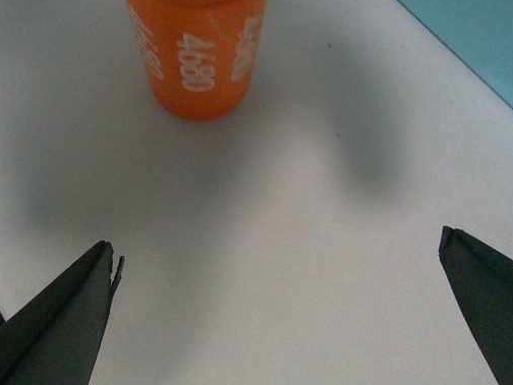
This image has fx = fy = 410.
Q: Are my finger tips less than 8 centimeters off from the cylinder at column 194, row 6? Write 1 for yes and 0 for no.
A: 1
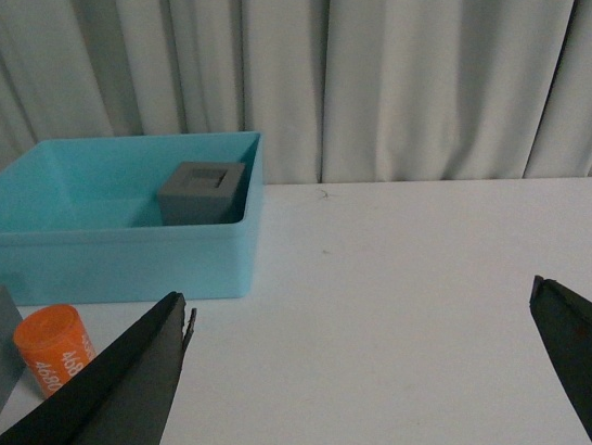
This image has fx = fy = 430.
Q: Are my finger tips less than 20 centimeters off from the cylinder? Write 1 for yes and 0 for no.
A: 0
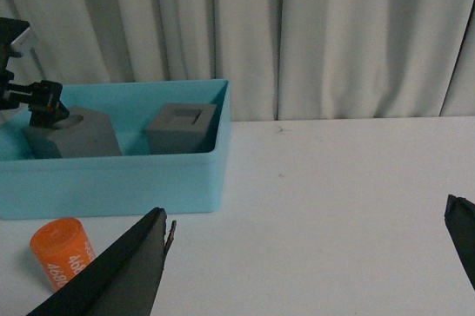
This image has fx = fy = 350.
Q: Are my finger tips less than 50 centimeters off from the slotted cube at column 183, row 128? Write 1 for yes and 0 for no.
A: 1
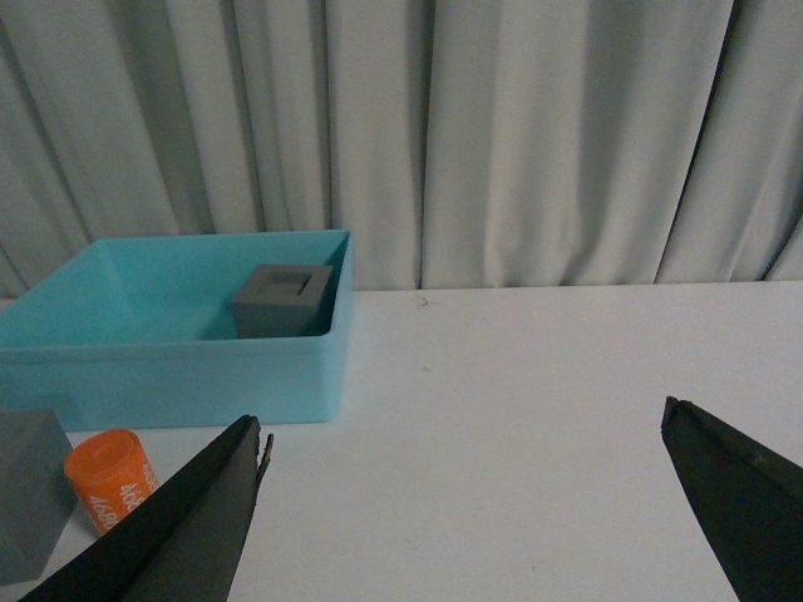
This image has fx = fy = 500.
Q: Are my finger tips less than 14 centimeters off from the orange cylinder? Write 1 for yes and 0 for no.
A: 0
